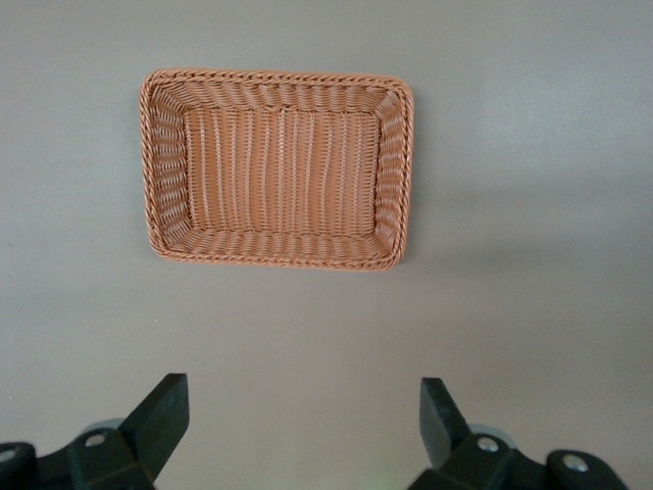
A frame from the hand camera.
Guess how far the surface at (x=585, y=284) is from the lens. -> approximately 23.0 inches
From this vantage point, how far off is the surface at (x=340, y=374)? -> approximately 24.7 inches
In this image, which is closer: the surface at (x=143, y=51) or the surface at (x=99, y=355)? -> the surface at (x=143, y=51)
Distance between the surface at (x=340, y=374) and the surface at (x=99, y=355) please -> approximately 15.4 inches
